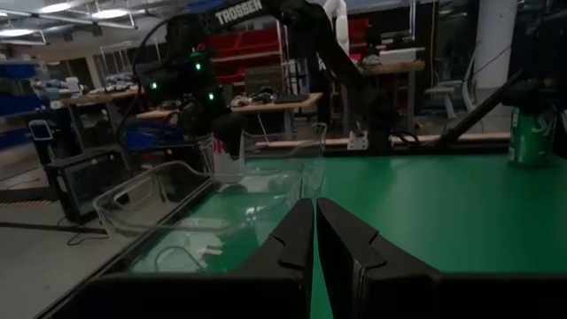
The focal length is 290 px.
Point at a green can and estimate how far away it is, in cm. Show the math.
Location: (532, 131)
Edge pixels: (529, 167), (534, 115)
Apparent size = sqrt((534 - 529)^2 + (167 - 115)^2) = 52 px
True size: about 10.0 cm
Distance = focal length * true size / apparent size = 290 * 10.0 / 52 = 55.8 cm
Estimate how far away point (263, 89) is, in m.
2.93
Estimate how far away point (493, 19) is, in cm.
351.8
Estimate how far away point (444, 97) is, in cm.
296.4
